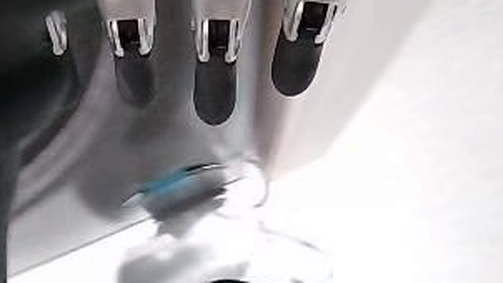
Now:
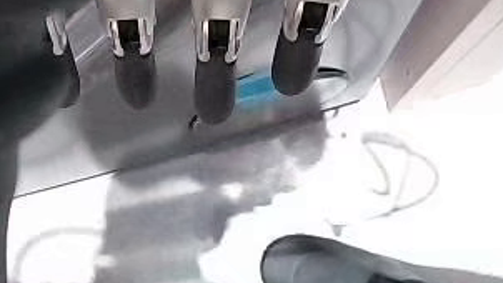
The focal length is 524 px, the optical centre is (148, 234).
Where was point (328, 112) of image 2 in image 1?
[225, 183]
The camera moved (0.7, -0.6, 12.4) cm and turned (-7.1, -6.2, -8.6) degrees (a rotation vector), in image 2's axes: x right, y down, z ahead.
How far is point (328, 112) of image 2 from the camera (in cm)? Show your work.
In image 1: (225, 183)
Lens distortion: small
Without the rotation = (225, 183) rotated by (7.1, 6.2, 8.6) degrees = (298, 132)
Parallax in x = 298 − 328 = -30 px
Pixels from centre = 298 − 148 = 150 px
Depth = (focal length × move right − pixels from centre × move ahead) ÷ parallax = (524 × 0.7 − 150 × 12.4) ÷ (-30) = (366.8 − 1860) ÷ (-30) = -1493.2 ÷ (-30) = 49.8 cm
